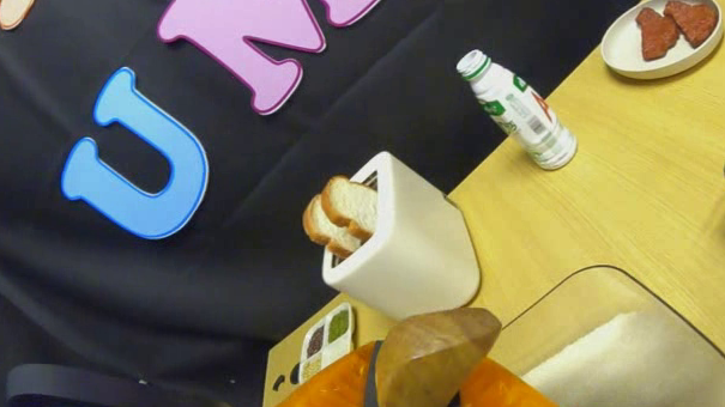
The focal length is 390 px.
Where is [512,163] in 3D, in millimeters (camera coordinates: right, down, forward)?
(240, -71, 582)

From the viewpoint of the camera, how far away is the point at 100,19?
0.557 metres

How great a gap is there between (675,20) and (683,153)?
0.283m

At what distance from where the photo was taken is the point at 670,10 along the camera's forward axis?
37.9 centimetres

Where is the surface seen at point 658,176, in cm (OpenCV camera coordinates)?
(31.6, -2.6, 32.5)

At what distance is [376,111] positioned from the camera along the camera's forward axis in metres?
0.692

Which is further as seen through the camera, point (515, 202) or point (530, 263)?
point (515, 202)

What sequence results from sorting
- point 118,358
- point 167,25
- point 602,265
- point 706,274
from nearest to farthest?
point 706,274
point 602,265
point 167,25
point 118,358

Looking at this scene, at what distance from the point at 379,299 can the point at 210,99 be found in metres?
0.498

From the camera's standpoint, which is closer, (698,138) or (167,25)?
(698,138)

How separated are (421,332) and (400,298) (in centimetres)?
37.4

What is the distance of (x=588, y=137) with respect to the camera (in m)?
0.460

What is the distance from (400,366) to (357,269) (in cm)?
33.8

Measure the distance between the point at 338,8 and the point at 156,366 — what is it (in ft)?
3.252

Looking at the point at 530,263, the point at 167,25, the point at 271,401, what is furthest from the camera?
the point at 271,401

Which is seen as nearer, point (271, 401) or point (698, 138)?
point (698, 138)

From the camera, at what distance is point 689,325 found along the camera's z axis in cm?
20.6

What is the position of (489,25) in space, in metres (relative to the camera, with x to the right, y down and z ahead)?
(0.238, -0.387, 0.639)

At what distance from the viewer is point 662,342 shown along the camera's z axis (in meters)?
0.213

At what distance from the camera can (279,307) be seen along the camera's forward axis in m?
0.819

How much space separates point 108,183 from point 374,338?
623mm

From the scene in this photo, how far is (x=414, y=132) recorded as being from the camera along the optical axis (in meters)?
0.714

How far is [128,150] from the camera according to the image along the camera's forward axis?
0.664 metres
